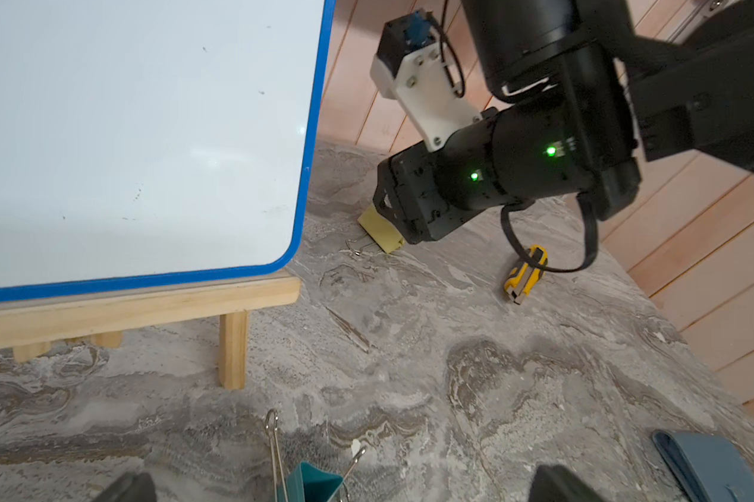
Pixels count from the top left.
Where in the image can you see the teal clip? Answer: (308, 499)
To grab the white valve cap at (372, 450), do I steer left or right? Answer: I don't see the white valve cap anywhere in the frame.
